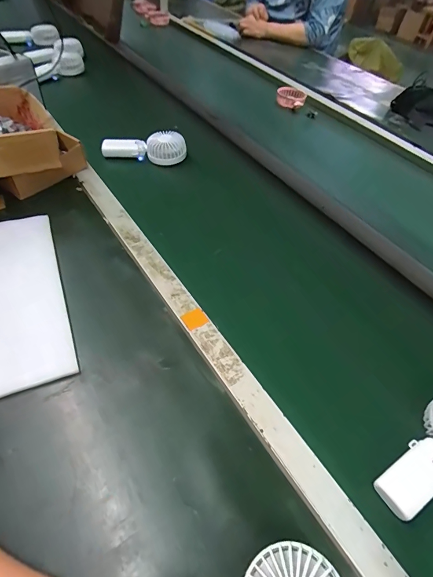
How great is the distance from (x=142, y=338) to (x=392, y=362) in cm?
52.8

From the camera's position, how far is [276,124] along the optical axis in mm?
1033

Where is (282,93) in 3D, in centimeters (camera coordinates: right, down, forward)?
(19.2, -56.4, 101.0)

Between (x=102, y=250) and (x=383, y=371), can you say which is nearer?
(x=102, y=250)

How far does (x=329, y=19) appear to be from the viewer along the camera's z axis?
133.4cm

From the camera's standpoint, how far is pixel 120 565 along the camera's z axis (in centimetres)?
33.0

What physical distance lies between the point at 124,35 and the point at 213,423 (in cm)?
147.7

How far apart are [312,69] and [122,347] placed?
136.7 cm

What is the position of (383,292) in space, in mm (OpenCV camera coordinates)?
(346, 9, 724)

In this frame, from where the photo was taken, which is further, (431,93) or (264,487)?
(431,93)

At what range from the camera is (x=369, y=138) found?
951mm

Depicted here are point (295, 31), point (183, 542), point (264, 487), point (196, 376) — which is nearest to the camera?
point (183, 542)

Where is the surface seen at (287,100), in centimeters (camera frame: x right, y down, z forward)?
(20.5, -54.5, 101.3)

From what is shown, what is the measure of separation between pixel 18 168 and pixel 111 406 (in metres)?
0.443

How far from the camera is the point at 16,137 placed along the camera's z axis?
1.822 feet

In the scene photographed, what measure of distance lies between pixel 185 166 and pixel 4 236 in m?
0.412

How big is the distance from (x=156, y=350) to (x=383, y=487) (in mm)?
312

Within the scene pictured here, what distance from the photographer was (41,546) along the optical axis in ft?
1.072

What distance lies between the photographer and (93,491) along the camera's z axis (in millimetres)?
366

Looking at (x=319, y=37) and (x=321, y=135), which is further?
(x=319, y=37)

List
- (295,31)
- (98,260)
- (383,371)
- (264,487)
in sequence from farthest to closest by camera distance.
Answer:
(295,31), (383,371), (98,260), (264,487)

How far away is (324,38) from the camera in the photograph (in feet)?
4.572

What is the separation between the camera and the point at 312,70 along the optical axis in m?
1.349
